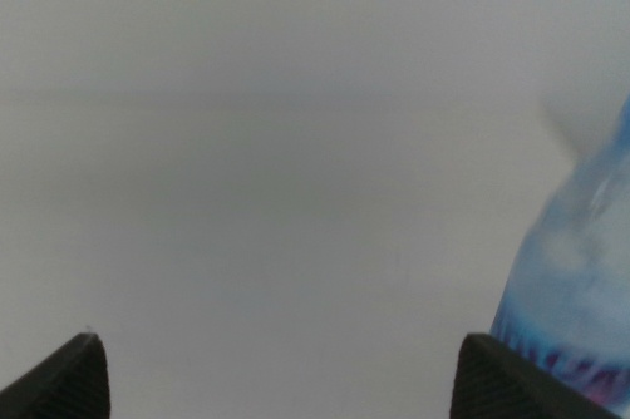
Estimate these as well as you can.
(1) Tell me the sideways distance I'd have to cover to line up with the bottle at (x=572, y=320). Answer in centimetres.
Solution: right 11.9
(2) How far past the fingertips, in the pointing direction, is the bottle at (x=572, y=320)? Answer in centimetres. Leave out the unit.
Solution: 9.7
